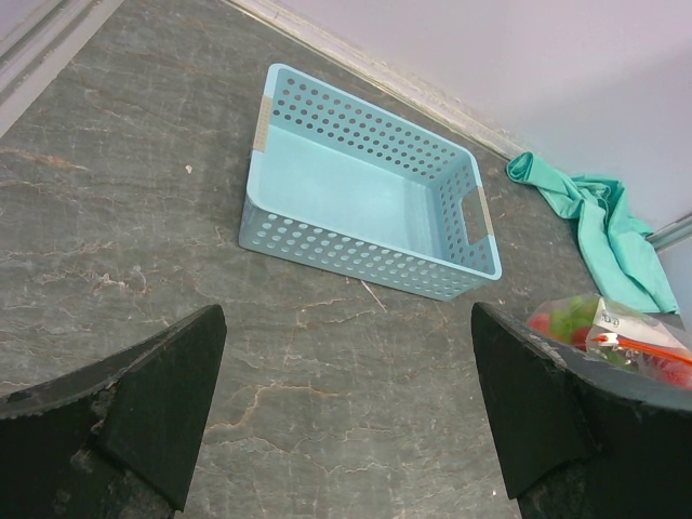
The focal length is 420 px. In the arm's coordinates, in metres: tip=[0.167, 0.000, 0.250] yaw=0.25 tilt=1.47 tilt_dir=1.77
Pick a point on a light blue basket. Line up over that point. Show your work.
Light blue basket: at (359, 194)
Spot straight below the gripper: (196, 434)
Error right in the image ≈ 0.148 m
Error up in the image ≈ 0.306 m
Image right, in the arm's axes = (cos(yaw), sin(yaw)) = (cos(0.25), sin(0.25)) = (0.969, 0.247)
Image up, in the arm's axes = (-sin(yaw), cos(yaw)) = (-0.247, 0.969)
Move = error right × image right + error up × image up = 0.148 × (0.969, 0.247) + 0.306 × (-0.247, 0.969) = (0.068, 0.333) m
Target = tip + move = (0.167, 0.000) + (0.068, 0.333) = (0.235, 0.333) m
Distance to move = √(0.068² + 0.333²) = 0.340 m
Lined up before moving (within 0.02 m)? 0.340 ≥ 0.02, so no
